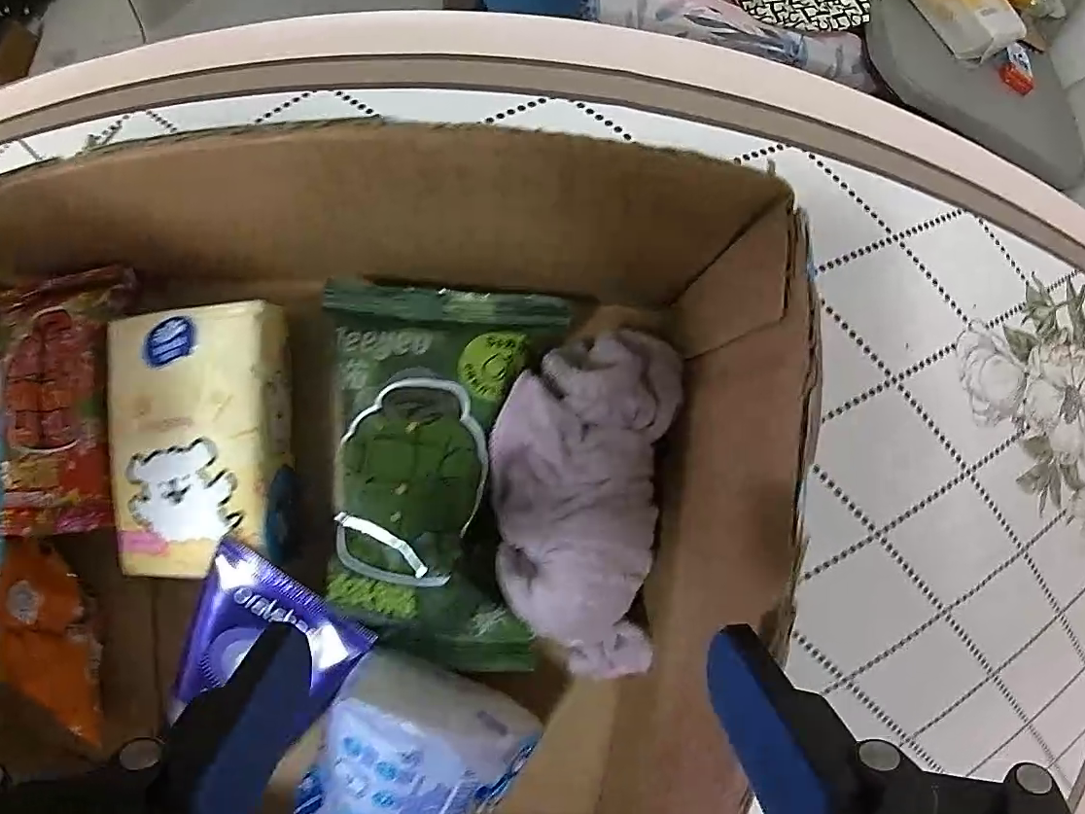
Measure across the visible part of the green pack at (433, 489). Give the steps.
True span ~ 11.7 cm
Opposite edges: (422, 655), (448, 290)
Span in the image = sqrt((448 - 422)**2 + (655 - 290)**2) = 366 px
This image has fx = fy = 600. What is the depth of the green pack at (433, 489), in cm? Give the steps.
Depth = focal length * true span / span in the image = 600 * 11.7 / 366 = 19.2 cm
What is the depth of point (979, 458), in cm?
22.0
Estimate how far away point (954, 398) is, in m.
0.219
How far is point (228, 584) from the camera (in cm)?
18.2
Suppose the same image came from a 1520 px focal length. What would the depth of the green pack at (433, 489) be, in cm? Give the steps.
Depth = focal length * true span / span in the image = 1520 * 11.7 / 366 = 48.6 cm
